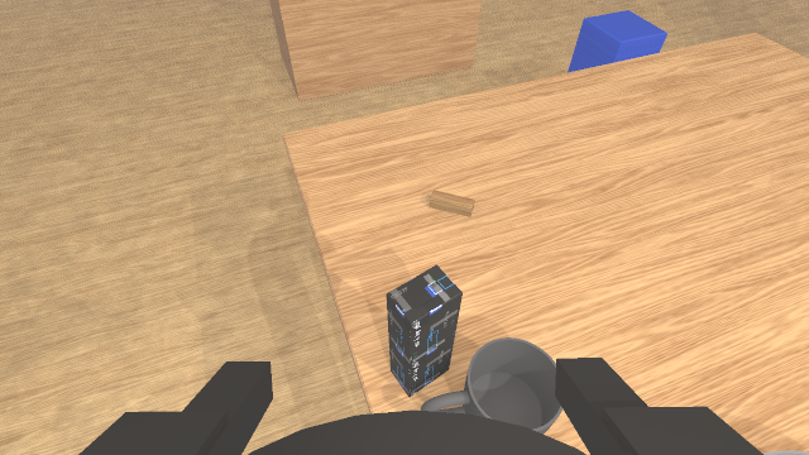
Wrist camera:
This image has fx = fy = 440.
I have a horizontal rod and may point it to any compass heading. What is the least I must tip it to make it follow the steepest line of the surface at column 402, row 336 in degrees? 90
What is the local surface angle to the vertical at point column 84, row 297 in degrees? 90
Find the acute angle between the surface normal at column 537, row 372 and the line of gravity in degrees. 88
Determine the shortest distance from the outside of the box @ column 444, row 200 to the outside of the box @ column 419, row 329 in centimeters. 17.5
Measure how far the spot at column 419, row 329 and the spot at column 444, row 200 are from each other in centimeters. 24.9
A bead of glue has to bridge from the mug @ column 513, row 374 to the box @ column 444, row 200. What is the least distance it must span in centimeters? 19.0
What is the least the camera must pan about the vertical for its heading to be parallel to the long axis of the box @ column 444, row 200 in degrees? 71
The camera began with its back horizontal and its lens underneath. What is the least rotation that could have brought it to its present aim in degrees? 41
